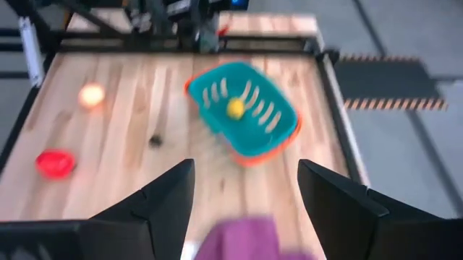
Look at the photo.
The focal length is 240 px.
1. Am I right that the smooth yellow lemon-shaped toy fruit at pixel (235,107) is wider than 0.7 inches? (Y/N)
Y.
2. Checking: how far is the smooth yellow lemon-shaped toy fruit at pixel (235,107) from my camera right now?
Approx. 55.8 centimeters.
